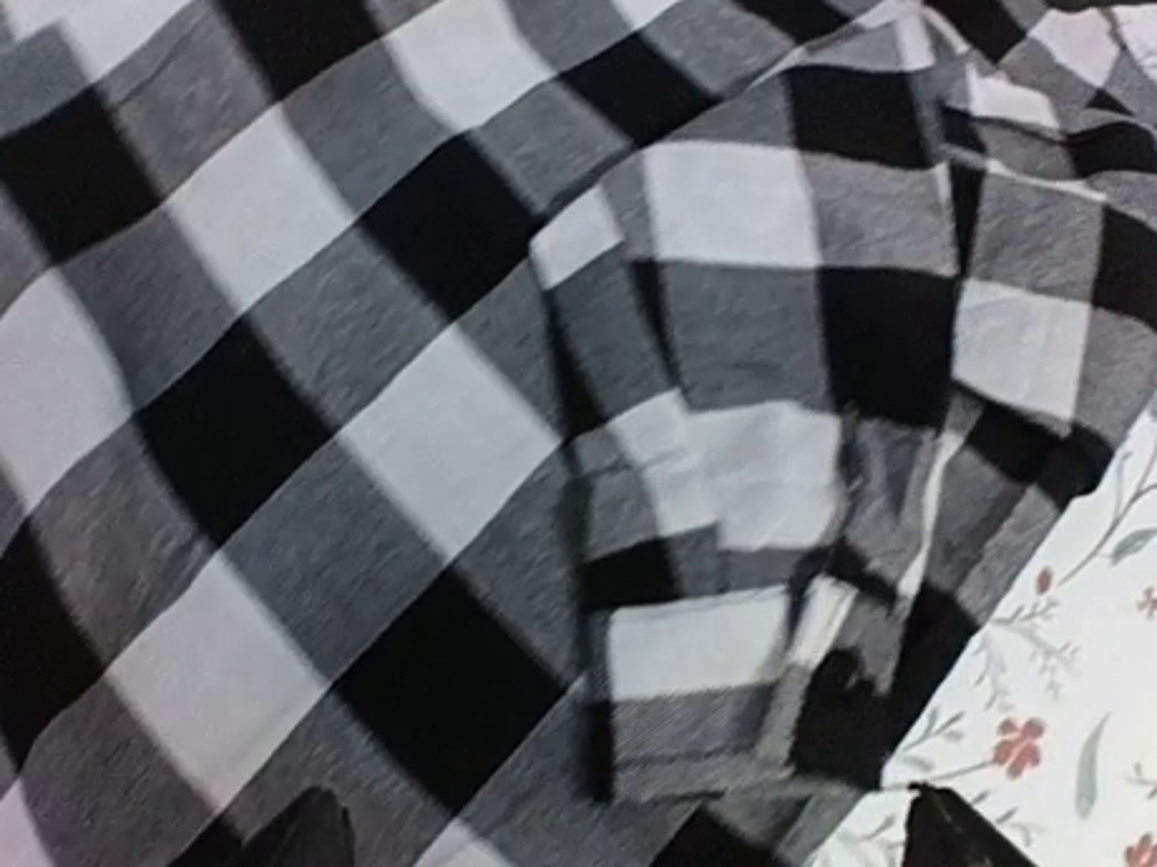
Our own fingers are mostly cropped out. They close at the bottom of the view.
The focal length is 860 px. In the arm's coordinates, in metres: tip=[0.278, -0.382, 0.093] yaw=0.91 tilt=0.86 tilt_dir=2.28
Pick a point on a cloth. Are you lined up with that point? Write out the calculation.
Cloth: pixel (423, 257)
Where the gripper would land if lowered vertically: (538, 794)
Gap right in the picture ≈ -0.034 m
Gap up in the picture ≈ 0.128 m
Picture right, in the arm's axes = (cos(yaw), sin(yaw)) = (cos(0.91), sin(0.91)) = (0.614, 0.790)
Picture up, in the arm's axes = (-sin(yaw), cos(yaw)) = (-0.790, 0.614)
Move = gap right × picture right + gap up × picture up = -0.034 × (0.614, 0.790) + 0.128 × (-0.790, 0.614) = (-0.122, 0.052) m
New position = tip + move = (0.278, -0.382) + (-0.122, 0.052) = (0.156, -0.330) m
Distance to move = √((-0.122)² + 0.052²) = 0.133 m
Lined up (within 0.02 m)? 0.133 ≥ 0.02, so no
